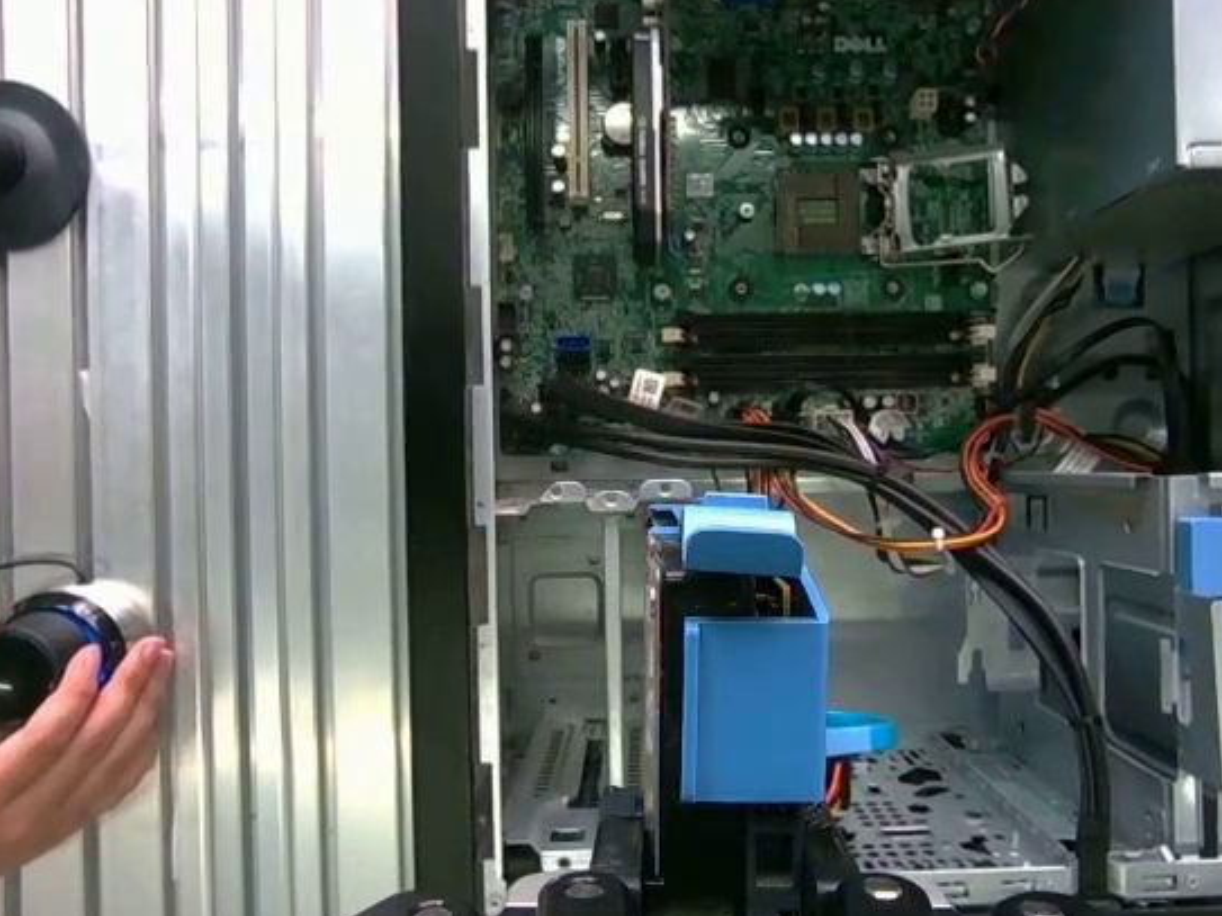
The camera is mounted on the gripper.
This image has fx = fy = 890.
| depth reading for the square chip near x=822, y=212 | 17 in. |
